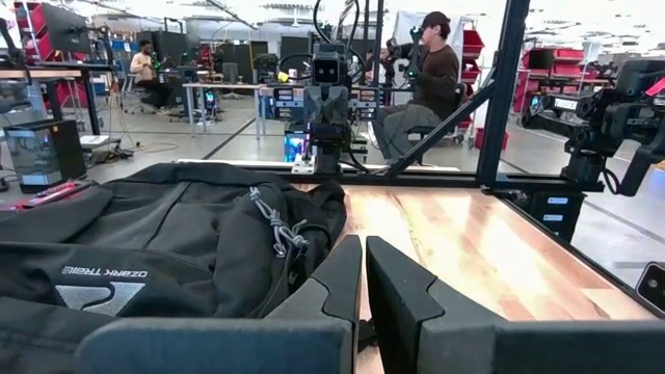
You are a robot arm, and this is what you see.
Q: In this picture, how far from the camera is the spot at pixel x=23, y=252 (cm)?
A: about 24.1 cm
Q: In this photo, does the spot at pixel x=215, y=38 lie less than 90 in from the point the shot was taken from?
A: no
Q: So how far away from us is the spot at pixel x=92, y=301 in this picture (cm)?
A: about 22.1 cm
